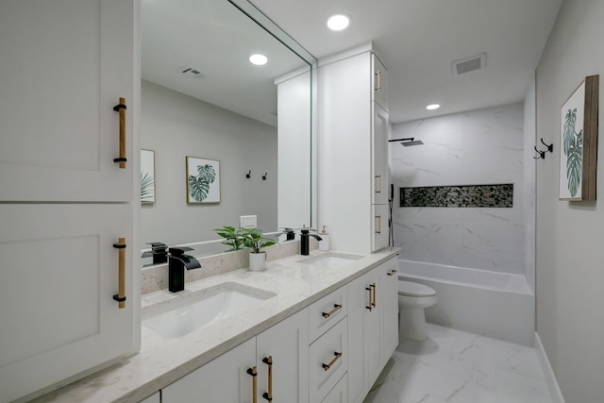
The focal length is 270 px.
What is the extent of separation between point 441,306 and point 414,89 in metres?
2.36

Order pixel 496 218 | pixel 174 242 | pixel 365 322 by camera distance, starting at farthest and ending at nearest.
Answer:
pixel 496 218, pixel 365 322, pixel 174 242

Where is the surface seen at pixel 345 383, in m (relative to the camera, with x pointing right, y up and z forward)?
(0.23, -0.97, 1.42)

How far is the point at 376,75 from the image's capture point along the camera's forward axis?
6.72 feet

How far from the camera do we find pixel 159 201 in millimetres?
1271

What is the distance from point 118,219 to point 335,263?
1.59 m

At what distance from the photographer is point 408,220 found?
398 centimetres

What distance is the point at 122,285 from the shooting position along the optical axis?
0.65m

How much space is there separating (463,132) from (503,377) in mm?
2792

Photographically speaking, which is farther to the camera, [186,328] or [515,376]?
[515,376]

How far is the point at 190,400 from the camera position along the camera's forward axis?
0.68m

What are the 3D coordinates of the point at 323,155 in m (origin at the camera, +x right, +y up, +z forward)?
(0.18, 0.39, 2.26)

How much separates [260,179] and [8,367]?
1460mm

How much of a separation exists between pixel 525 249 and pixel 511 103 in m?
1.75

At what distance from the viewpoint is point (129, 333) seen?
0.68m

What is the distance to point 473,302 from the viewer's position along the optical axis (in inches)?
108

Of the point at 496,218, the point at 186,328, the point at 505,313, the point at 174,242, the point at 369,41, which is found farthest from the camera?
the point at 496,218

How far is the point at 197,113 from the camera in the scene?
145 centimetres

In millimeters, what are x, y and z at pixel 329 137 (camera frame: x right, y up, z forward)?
(232, 534, 2215)

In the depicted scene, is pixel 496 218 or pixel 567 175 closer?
pixel 567 175

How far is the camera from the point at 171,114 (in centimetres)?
133

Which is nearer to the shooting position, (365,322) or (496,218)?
(365,322)

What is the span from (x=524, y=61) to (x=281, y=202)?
2.35 meters
